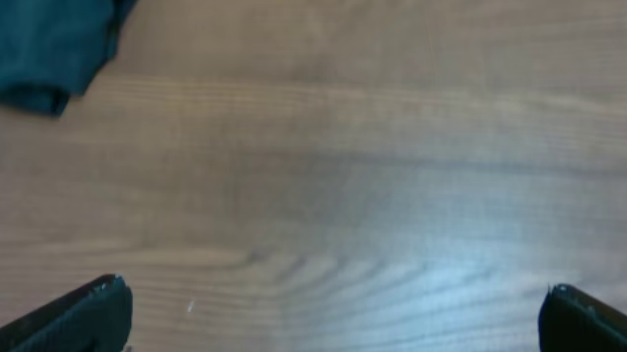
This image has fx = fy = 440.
The arm's lateral step to align the jaws with the fabric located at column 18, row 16 is 295 millimetres to the left.
The forward offset of the fabric from the gripper's fingertips along the tool axis is 336 millimetres.
